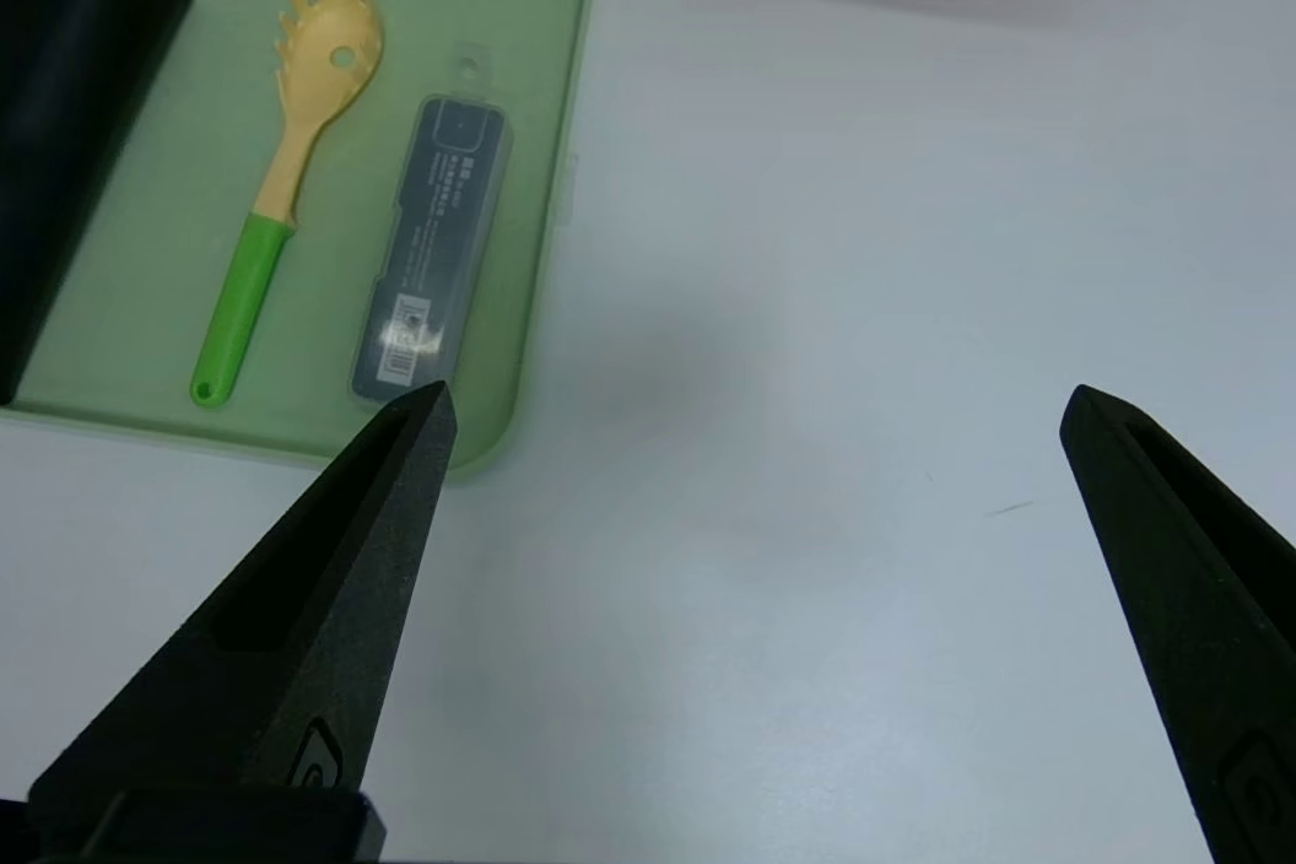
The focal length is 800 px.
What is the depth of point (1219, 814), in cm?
8.1
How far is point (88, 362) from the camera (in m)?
0.311
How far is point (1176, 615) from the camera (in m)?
0.088
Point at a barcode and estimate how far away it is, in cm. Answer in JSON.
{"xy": [410, 314], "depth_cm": 30.2}
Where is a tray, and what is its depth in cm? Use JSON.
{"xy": [491, 50], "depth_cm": 32.9}
